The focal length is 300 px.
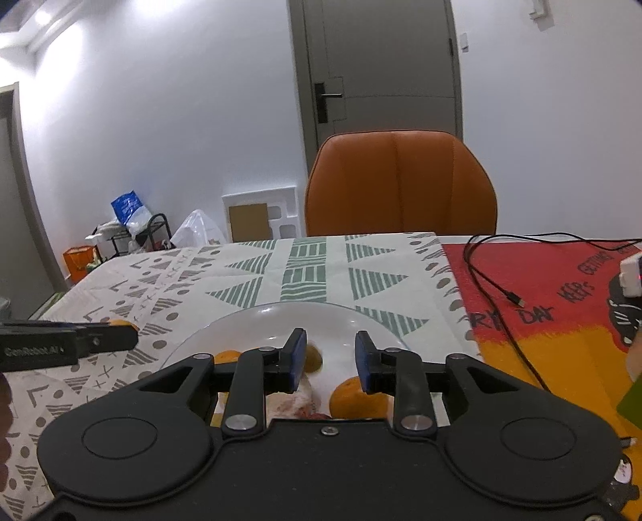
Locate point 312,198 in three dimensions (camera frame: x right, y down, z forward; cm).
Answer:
(-3.9, -15.0, 66.4)

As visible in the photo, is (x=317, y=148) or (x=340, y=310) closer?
(x=340, y=310)

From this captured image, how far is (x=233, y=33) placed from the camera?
1.254 meters

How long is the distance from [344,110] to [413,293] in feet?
4.687

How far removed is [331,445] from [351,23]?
5.835 feet

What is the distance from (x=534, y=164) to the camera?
0.847 meters

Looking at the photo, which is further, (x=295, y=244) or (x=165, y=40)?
(x=165, y=40)

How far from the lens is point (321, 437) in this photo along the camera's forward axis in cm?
5.3

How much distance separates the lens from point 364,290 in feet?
1.166

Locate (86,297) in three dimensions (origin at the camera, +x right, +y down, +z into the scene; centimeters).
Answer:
(-44.0, 6.0, 40.7)

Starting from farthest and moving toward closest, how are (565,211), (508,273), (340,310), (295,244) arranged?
1. (565,211)
2. (295,244)
3. (508,273)
4. (340,310)

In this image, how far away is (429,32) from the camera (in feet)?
3.957

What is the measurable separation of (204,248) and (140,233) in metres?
1.574

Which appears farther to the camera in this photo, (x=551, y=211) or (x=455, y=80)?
(x=455, y=80)

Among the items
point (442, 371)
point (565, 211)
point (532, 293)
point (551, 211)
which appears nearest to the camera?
point (442, 371)

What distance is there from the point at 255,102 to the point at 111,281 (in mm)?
1383

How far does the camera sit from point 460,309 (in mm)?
273

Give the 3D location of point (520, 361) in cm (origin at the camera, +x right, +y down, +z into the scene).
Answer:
(18.1, 9.2, 23.1)

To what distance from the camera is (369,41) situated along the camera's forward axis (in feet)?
4.164

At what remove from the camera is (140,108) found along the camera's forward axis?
1.456 m

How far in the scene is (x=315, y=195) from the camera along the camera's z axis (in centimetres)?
66.5

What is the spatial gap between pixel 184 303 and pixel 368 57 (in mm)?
1559

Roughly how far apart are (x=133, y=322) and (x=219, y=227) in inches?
61.16
